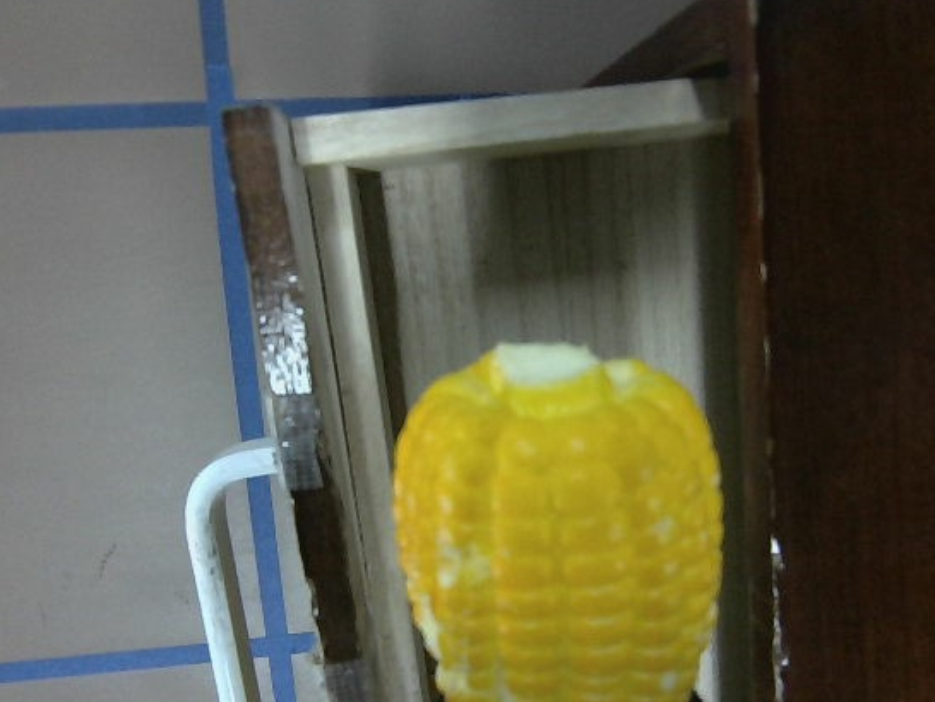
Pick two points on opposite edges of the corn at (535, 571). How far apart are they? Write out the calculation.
Real size ≈ 4.4 cm
Endpoints: (404, 571), (720, 571)
Size in pixels = 720 - 404 = 316 px
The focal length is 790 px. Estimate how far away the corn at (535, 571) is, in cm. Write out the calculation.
Depth = focal length * real size / size in pixels = 790 * 4.4 / 316 = 11.0 cm
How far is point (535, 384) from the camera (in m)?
0.108
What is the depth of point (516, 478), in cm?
10.2
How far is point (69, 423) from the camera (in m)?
0.345
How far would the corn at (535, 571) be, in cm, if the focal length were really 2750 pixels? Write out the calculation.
Depth = focal length * real size / size in pixels = 2750 * 4.4 / 316 = 38.3 cm
